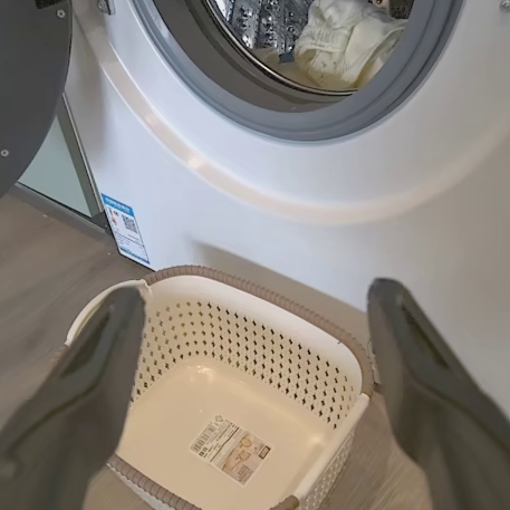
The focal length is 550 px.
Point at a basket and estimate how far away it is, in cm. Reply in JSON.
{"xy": [252, 390], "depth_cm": 67.5}
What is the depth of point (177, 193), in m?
0.664
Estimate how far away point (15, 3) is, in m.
0.503
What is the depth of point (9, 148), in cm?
56.3
